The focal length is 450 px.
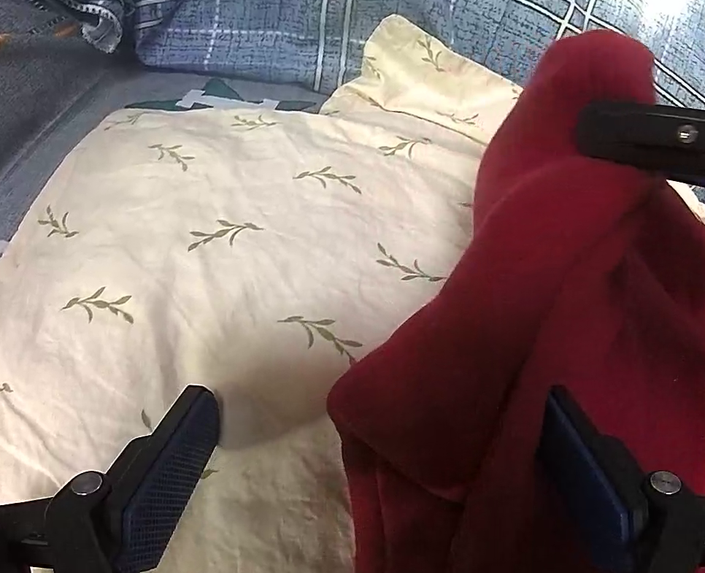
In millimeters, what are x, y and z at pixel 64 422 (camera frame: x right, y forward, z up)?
(-92, 118, -44)

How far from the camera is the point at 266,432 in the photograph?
13.4cm

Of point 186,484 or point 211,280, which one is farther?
point 211,280

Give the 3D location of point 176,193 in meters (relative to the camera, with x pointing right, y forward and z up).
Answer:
(-0.078, 0.187, 0.040)

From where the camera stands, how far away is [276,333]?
15.5 cm

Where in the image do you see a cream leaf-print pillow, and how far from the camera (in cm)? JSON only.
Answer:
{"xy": [194, 266], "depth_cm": 16.5}

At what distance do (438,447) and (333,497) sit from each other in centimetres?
4.1

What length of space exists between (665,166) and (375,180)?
146 mm

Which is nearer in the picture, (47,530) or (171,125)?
(47,530)

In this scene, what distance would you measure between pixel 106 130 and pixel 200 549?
0.220 metres

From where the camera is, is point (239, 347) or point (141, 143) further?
point (141, 143)

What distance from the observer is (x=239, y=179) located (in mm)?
198

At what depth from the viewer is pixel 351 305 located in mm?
171

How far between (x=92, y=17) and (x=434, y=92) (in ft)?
0.790

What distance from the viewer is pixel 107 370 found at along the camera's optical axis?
133mm

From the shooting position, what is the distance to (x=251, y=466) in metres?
0.126

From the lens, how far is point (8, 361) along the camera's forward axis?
0.417ft

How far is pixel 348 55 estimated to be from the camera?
295mm

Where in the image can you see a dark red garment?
(625,354)
